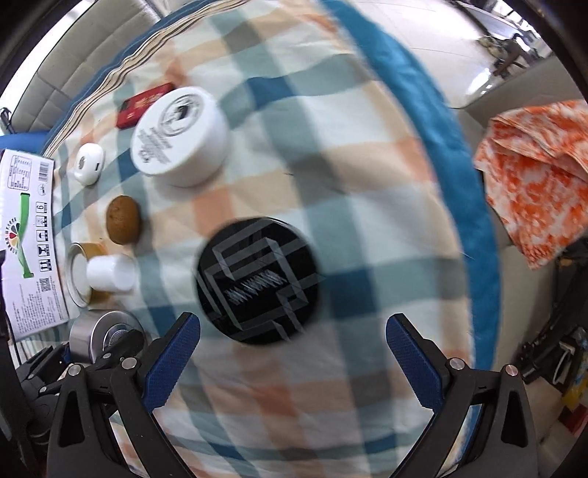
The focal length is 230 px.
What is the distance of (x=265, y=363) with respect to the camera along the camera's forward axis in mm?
167

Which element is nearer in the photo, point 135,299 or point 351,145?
point 351,145

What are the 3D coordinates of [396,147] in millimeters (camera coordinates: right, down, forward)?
(80, -78, 148)

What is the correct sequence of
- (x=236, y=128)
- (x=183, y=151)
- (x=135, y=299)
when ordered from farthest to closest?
1. (x=135, y=299)
2. (x=236, y=128)
3. (x=183, y=151)

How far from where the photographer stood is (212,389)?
0.174 meters

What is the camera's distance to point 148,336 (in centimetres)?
18.3

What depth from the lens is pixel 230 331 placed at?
171 mm

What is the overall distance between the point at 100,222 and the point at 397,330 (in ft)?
0.950

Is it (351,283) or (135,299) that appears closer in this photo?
(351,283)

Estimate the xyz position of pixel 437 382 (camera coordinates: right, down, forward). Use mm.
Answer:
(50, 46, 56)

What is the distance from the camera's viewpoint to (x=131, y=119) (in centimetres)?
17.2

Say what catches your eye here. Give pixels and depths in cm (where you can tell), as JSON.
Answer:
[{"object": "orange patterned cloth", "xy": [536, 172]}, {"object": "black-lidded round jar", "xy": [257, 281], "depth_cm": 16.6}]

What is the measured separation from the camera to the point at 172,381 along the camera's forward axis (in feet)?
0.239

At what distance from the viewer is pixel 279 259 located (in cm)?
16.4

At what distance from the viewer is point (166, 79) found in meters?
0.164

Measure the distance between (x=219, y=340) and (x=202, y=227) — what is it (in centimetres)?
9.4

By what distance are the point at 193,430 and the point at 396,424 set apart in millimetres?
214

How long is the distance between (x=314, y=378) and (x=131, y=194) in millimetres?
239
